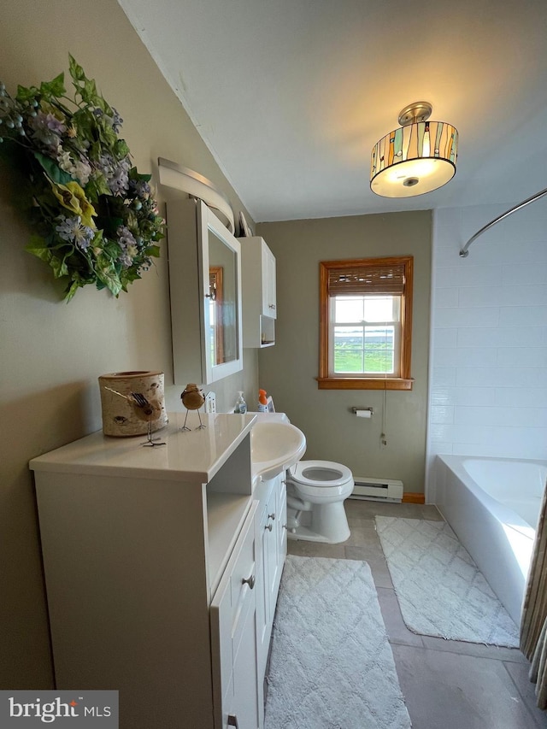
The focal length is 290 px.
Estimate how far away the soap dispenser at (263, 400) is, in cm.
209.0
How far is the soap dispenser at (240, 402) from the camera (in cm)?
173.9
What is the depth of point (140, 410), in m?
0.666
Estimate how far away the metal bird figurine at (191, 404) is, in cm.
74.6
